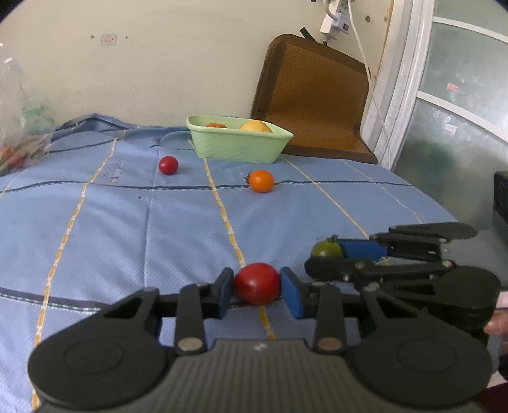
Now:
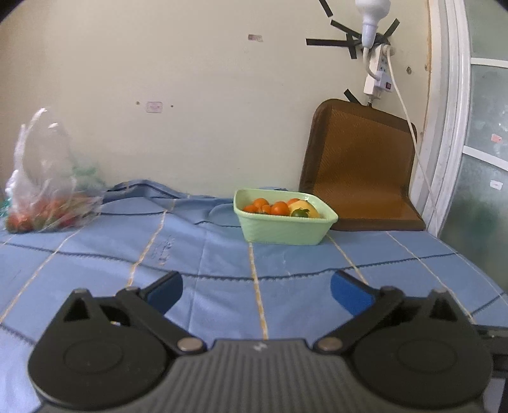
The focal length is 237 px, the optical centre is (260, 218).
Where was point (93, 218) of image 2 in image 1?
[42, 157]
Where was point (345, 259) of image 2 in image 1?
[303, 175]
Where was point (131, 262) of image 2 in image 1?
[82, 182]
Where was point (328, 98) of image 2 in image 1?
[283, 33]
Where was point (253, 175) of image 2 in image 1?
[205, 104]
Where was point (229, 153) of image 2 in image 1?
[181, 82]
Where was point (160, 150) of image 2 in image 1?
[111, 82]
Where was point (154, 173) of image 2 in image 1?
[104, 107]
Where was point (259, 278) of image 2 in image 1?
[217, 186]
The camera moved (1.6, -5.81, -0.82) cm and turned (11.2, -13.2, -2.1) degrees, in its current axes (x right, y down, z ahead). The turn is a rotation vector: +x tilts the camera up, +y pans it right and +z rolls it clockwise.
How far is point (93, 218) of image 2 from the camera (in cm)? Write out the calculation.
Same point in image 1: (42, 157)
Lens distortion: too large to triangulate
Depth by eye ≈ 37.1 cm
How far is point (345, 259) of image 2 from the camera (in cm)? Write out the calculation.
Same point in image 1: (303, 175)
Lens distortion: too large to triangulate
Depth by eye ≈ 35.1 cm
